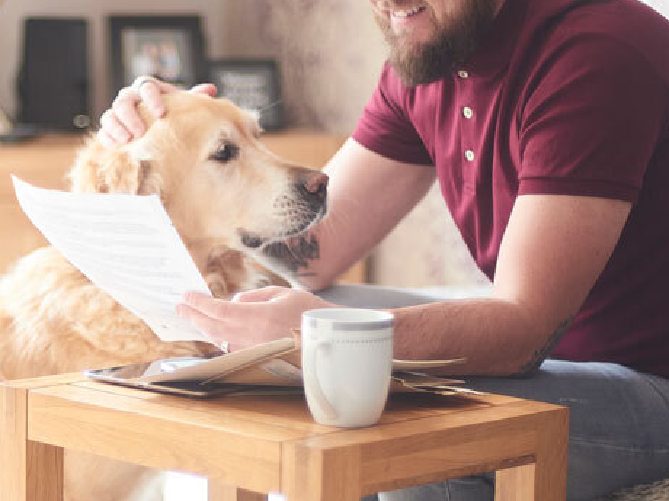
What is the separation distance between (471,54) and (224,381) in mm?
659

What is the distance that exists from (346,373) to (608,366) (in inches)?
23.7

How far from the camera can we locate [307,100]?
394cm

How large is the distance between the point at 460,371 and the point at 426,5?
1.62ft

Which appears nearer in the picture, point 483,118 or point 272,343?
point 272,343

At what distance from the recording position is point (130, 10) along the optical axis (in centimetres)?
393

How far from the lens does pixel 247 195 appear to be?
1.88 metres

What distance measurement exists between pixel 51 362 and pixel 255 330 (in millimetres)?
542

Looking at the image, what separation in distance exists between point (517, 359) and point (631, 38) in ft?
1.32

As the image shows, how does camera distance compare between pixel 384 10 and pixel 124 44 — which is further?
pixel 124 44

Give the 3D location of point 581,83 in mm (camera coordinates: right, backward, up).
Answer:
(272, -1667, 186)

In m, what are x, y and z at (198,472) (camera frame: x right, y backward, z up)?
(-0.11, -1.25, -0.19)

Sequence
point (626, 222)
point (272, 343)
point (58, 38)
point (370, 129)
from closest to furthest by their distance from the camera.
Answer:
point (272, 343)
point (626, 222)
point (370, 129)
point (58, 38)

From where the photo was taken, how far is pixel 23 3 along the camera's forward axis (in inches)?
147

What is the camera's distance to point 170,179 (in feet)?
6.05

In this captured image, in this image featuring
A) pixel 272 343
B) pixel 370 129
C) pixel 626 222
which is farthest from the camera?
pixel 370 129

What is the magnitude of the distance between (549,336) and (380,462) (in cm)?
42

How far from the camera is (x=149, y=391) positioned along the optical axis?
1346 millimetres

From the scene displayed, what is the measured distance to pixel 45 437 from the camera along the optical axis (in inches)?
52.9

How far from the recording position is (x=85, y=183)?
183cm

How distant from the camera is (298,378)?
1326mm

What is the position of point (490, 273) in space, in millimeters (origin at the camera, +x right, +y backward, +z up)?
(210, -2036, -31)

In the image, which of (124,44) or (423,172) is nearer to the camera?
(423,172)
